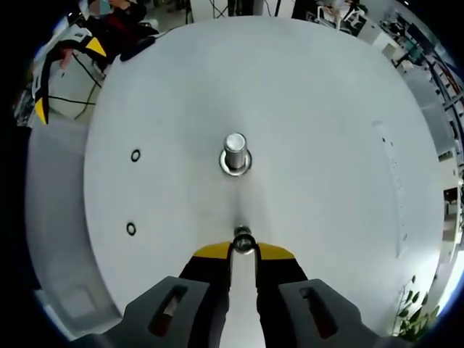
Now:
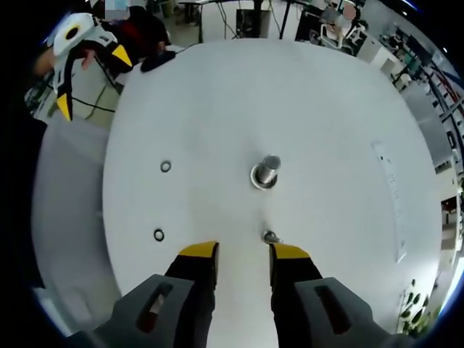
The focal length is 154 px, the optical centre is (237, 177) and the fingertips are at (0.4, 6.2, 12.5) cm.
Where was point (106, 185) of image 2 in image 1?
[87, 180]
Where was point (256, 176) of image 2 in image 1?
[225, 161]
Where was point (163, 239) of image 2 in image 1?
[135, 233]
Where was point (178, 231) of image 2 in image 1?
[150, 225]
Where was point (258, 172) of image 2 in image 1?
[227, 157]
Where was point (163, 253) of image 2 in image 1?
[137, 248]
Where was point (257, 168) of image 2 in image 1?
[225, 152]
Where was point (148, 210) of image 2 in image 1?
[122, 203]
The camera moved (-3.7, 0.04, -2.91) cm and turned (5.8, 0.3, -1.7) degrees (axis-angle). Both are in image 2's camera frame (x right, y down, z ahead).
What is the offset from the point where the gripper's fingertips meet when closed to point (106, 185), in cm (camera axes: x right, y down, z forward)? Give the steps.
Same point in image 1: (87, 180)
Lens distortion: too large to triangulate
Estimated depth ≈ 21.1 cm
Right of the camera ≈ -24.2 cm
Down from the camera ≈ 1.4 cm
Offset = (right, down, depth) - fingertips = (-24.2, 1.4, 21.1) - (0.4, 6.2, 12.5) = (-24.6, -4.8, 8.6) cm
Would closing now pinch that exact spot? no
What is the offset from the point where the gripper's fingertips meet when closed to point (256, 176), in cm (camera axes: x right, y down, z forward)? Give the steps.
Same point in image 1: (225, 161)
Lens distortion: small
Corrected for the turn = (225, 161) rotated by (-5.8, -0.3, 1.7) degrees = (225, 176)
Shift in x = 225 - 256 = -31 px
Pixels from centre = 225 - 237 = -12 px
Depth = (focal length × move right - pixels from centre × move ahead) / shift = (154 × (-3.7) - (-12) × (-2.91)) / (-31) = (-569.8 - 34.92) / (-31) = -604.72 / (-31) = 19.5 cm
Right of the camera = (x - centre x) × depth / focal length = (256 - 237) × 19.5 / 154 = 2.4 cm
Down from the camera = (y - centre y) × depth / focal length = (176 - 177) × 19.5 / 154 = -0.1 cm
Offset = (right, down, depth) - fingertips = (2.4, -0.1, 19.5) - (0.4, 6.2, 12.5) = (2.0, -6.3, 7.0) cm
Would closing now pinch that exact spot? no
